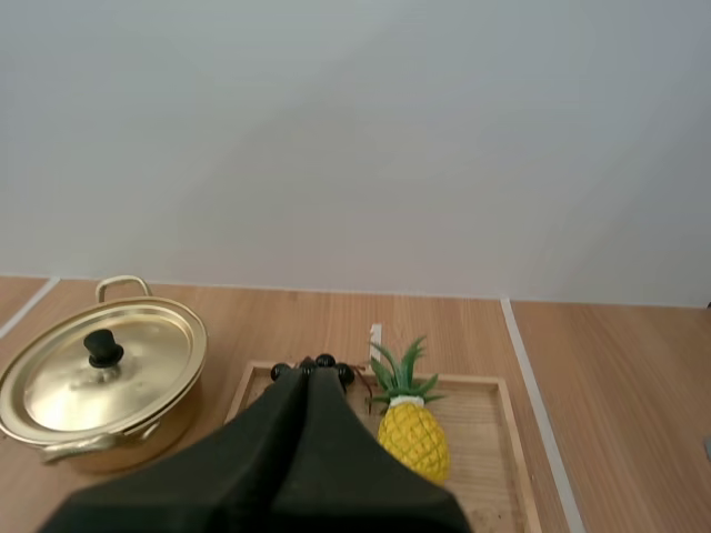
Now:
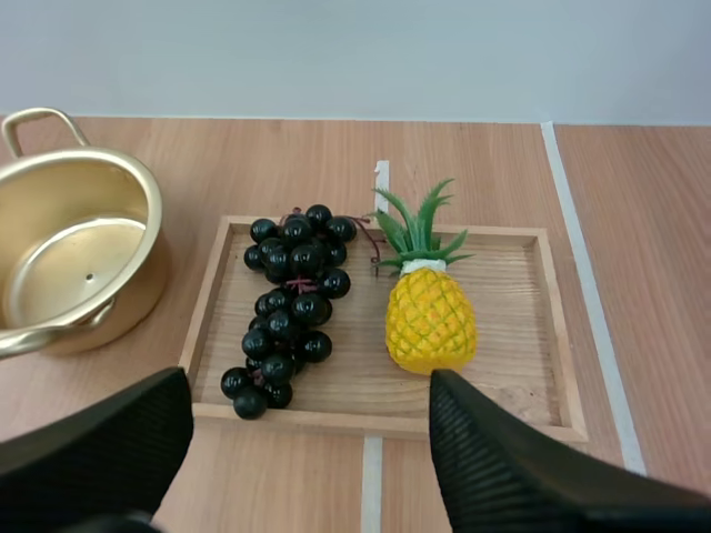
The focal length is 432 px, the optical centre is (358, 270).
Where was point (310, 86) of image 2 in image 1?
[322, 267]
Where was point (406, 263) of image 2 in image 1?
[392, 399]
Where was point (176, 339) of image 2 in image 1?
hidden
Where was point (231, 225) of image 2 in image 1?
[254, 369]
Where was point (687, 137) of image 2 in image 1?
[614, 312]
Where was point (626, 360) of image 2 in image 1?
[579, 490]
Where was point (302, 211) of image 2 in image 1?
[312, 358]
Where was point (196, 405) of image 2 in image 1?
hidden
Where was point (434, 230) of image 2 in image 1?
[416, 376]
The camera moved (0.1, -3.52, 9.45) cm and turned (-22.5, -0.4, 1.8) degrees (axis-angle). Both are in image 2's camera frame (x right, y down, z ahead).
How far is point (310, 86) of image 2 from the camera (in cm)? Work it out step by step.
In image 1: (322, 267)
Lens distortion: small
Without the rotation = (322, 267) rotated by (22.5, 0.4, -1.8) degrees = (319, 89)
Shift in x = 319 − 310 = 9 px, too small to triangulate
Depth ≈ 41.3 cm
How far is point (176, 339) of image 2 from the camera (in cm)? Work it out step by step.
In image 1: hidden, so can't triangulate
Depth ≈ 32.3 cm
